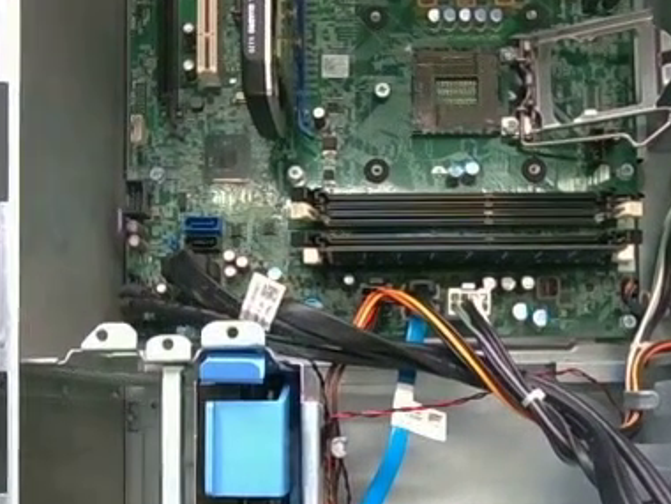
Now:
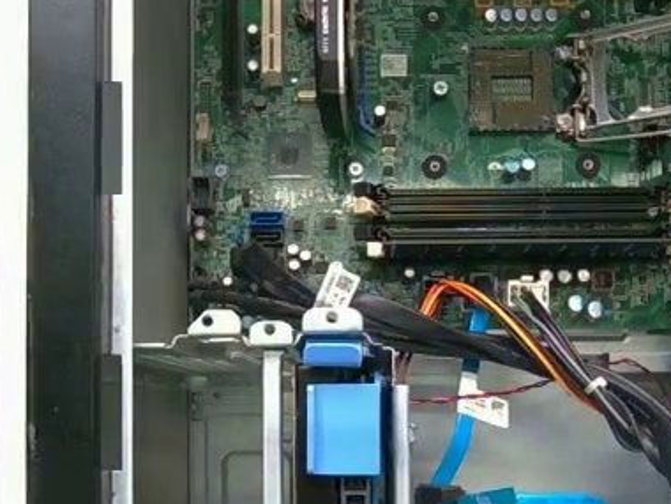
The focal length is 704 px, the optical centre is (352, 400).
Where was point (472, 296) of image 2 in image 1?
[409, 305]
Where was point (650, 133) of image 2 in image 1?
[596, 137]
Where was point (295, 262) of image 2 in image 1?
[231, 269]
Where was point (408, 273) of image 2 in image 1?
[348, 280]
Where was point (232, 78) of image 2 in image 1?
[167, 78]
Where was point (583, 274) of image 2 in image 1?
[528, 282]
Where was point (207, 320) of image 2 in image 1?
[102, 335]
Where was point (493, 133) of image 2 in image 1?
[436, 136]
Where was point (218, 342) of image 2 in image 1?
[121, 356]
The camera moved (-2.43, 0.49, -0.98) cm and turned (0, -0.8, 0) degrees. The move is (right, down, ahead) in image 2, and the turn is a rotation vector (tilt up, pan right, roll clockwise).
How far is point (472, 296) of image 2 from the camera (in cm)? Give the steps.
Same point in image 1: (409, 305)
Lens distortion: small
With the camera's turn undone = (409, 305) rotated by (0, 0.8, 0) degrees = (419, 305)
Shift in x = 419 - 472 = -53 px
Pixels from centre = 419 - 352 = 67 px
Depth = (focal length · move right - pixels from centre · move ahead) / shift = (704 · (-2.43) - 67 · (-0.98)) / (-53) = (-1710.72 - (-65.66)) / (-53) = -1645.06 / (-53) = 31.0 cm
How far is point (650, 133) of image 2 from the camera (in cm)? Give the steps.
Same point in image 1: (596, 137)
Lens distortion: small
With the camera's turn undone = (596, 137) rotated by (0, 0.8, 0) degrees = (607, 136)
Shift in x = 607 - 650 = -43 px
Pixels from centre = 607 - 352 = 255 px
Depth = (focal length · move right - pixels from centre · move ahead) / shift = (704 · (-2.43) - 255 · (-0.98)) / (-43) = (-1710.72 - (-249.9)) / (-43) = -1460.82 / (-43) = 34.0 cm
